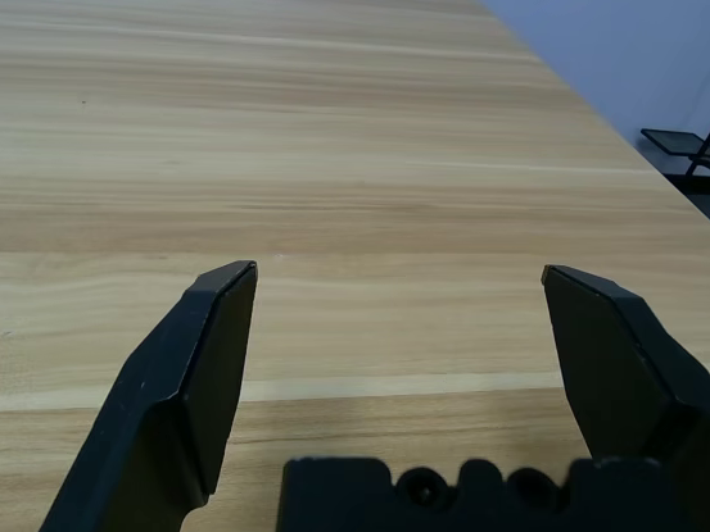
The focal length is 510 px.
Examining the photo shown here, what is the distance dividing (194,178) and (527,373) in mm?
184

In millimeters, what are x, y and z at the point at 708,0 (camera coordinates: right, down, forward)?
(783, -590, 1095)

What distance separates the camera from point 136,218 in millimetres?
233

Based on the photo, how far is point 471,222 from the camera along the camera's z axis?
25.9 centimetres

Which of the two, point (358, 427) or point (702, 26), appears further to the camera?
point (702, 26)

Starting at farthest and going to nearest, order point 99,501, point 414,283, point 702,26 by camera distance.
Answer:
point 702,26
point 414,283
point 99,501

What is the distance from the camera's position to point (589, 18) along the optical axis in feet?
3.623

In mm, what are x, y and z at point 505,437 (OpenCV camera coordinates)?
(50, 58, 170)

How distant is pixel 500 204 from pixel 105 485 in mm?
243

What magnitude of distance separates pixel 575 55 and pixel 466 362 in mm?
1196

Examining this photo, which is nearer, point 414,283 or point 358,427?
point 358,427

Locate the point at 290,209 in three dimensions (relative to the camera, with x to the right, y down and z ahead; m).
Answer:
(-0.032, -0.028, 0.250)

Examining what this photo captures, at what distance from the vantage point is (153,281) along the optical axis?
206 millimetres

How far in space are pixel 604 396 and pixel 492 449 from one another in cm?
7.6

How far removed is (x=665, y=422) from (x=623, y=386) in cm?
1.2

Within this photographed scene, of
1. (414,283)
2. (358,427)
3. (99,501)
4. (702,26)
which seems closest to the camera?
(99,501)

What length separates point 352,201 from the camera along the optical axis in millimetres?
260

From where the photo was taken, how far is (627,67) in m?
1.182

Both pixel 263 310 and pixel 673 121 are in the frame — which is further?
pixel 673 121

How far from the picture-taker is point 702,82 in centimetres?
121.7

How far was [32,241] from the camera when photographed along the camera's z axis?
215 mm

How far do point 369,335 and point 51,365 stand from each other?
4.42 inches

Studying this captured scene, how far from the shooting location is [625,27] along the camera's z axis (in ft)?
3.681
